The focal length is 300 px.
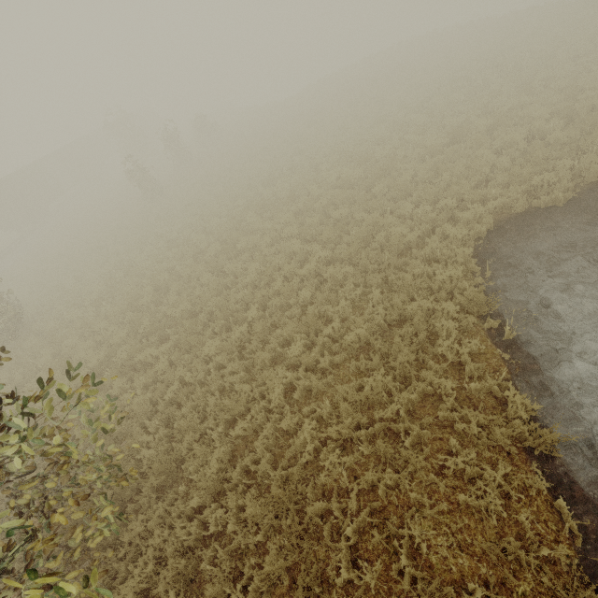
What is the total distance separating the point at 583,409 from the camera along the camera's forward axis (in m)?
4.92

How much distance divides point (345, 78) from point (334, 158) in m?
20.7

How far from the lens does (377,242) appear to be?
372 inches

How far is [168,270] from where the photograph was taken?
1403 cm

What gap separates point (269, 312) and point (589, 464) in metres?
7.30

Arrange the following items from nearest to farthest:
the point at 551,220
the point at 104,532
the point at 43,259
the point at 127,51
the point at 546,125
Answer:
the point at 104,532 → the point at 551,220 → the point at 546,125 → the point at 43,259 → the point at 127,51

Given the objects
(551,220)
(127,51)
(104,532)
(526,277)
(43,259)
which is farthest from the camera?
(127,51)

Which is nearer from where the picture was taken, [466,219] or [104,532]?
[104,532]

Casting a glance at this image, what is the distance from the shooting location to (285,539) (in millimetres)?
5023

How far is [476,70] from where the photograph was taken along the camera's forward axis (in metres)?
16.5

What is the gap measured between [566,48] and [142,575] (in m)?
25.4

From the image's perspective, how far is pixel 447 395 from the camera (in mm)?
5727

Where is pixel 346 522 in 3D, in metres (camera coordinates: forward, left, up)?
(4.64, -0.73, -3.47)

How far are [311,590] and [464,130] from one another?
51.0 feet

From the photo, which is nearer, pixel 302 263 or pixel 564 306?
pixel 564 306

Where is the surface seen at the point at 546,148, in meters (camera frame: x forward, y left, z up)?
(10.01, -8.27, 5.05)

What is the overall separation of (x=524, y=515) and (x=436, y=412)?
1.78 meters

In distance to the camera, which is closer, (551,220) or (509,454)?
(509,454)

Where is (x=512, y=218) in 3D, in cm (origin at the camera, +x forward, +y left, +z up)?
(850, -607, 230)
